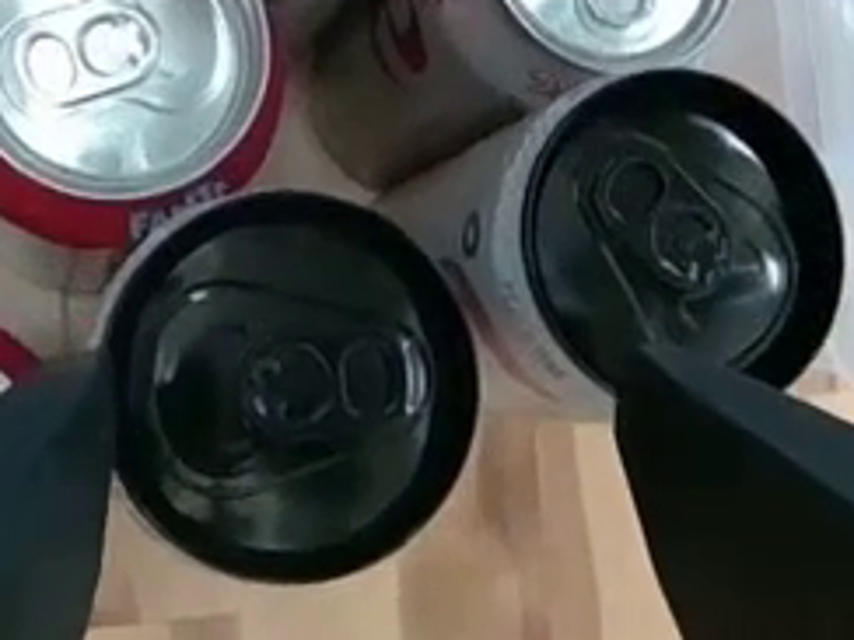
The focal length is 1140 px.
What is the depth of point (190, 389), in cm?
16.0
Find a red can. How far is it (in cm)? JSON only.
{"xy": [110, 64], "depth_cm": 20.0}
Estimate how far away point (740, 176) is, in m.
0.188
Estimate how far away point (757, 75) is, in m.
0.219
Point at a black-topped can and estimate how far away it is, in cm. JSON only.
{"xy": [295, 379], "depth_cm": 16.4}
